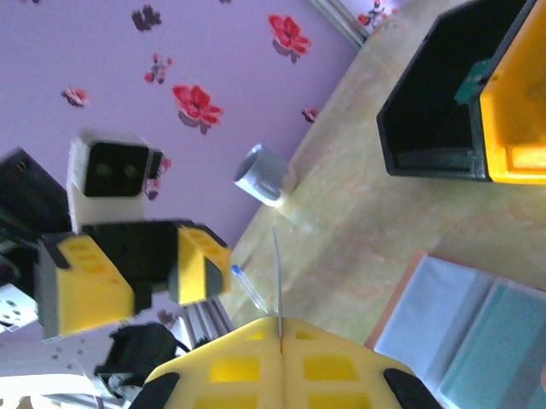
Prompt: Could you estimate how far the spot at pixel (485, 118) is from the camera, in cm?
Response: Somewhere near 24.5 centimeters.

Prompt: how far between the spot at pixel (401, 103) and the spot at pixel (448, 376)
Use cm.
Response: My estimate is 26.1 centimeters.

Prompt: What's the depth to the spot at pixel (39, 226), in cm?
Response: Somewhere near 26.0 centimeters.

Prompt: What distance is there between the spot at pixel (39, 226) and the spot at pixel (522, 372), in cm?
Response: Looks like 34.8 centimeters.

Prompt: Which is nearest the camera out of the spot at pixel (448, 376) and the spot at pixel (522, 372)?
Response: The spot at pixel (522, 372) is closest.

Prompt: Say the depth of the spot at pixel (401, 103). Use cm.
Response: It's roughly 35.4 centimeters from the lens.

